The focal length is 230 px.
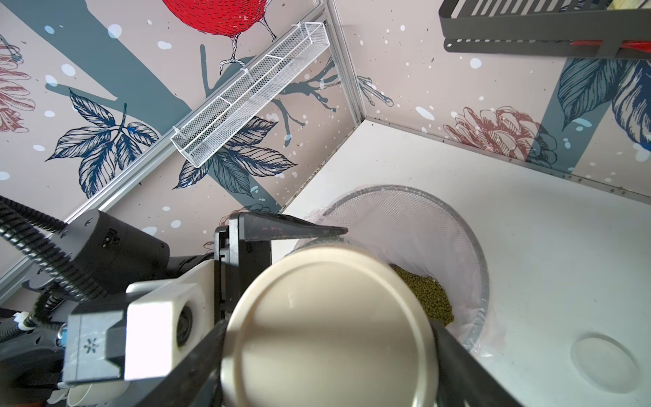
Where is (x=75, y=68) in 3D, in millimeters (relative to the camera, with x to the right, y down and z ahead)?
(-456, -225, 413)

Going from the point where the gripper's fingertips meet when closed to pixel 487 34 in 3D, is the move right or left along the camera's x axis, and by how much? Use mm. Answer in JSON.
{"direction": "right", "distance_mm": 225}

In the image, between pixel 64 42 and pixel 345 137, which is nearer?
pixel 64 42

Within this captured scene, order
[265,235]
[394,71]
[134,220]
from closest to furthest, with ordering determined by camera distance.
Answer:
[265,235] → [134,220] → [394,71]

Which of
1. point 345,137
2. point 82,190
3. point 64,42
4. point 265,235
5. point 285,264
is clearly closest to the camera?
point 285,264

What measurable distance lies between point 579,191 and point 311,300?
2.217 feet

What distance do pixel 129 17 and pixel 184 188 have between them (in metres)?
0.346

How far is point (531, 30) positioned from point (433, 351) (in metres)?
0.384

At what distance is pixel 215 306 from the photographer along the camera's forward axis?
169mm

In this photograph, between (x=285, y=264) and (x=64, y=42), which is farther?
(x=64, y=42)

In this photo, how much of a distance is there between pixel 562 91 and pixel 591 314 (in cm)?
38.2

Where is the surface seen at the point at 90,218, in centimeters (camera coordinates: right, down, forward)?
(-18.2, 1.3, 17.5)

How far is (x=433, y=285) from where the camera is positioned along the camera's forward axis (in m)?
0.476

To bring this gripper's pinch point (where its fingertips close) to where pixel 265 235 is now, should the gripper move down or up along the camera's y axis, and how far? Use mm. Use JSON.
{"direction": "up", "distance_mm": 26}

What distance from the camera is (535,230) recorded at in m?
0.478

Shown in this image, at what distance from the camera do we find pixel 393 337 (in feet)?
0.274

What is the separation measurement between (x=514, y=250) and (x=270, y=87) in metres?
0.654

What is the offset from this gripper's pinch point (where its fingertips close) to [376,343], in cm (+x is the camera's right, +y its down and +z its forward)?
(1.8, -0.2, -1.1)

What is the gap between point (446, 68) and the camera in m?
0.569

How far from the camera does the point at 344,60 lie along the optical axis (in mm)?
759

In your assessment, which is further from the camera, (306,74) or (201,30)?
(306,74)

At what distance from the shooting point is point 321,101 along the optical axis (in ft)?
2.609

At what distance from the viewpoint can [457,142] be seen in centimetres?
69.2

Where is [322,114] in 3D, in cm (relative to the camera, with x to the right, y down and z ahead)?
(-1.3, -29.0, 82.4)

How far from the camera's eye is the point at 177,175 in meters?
0.592

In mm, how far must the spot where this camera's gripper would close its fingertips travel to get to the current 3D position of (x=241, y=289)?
99

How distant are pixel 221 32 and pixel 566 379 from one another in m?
0.903
